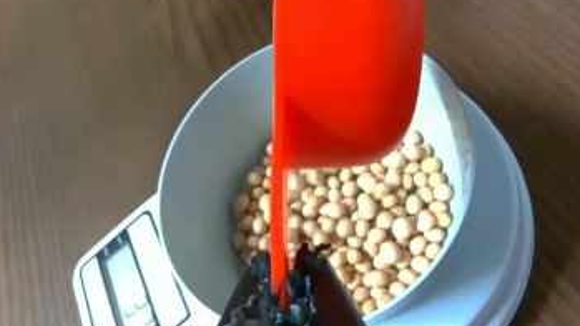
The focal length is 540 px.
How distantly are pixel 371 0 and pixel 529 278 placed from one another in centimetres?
16.4

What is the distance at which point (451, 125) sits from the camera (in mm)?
193

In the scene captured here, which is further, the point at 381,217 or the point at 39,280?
the point at 39,280

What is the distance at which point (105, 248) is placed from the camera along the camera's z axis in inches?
11.91

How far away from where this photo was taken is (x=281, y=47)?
0.310 ft

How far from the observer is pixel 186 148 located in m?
0.226

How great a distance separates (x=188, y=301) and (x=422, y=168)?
5.02 inches

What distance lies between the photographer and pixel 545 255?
0.233 meters

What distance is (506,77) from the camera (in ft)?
0.905

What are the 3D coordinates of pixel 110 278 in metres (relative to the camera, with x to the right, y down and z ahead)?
(-0.096, 0.061, 0.292)

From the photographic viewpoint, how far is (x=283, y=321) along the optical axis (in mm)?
80

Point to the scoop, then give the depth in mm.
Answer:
(348, 15), 96 mm

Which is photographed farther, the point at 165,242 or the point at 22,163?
the point at 22,163

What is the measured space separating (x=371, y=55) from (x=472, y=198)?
0.131 meters

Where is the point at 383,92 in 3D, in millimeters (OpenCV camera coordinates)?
(17, -13, 100)

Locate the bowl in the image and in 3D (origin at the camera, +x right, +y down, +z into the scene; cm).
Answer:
(195, 157), at (-4.0, -0.3, 23.0)

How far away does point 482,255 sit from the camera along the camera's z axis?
0.669ft

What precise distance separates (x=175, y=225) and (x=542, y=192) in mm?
161

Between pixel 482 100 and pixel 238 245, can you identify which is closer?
pixel 238 245
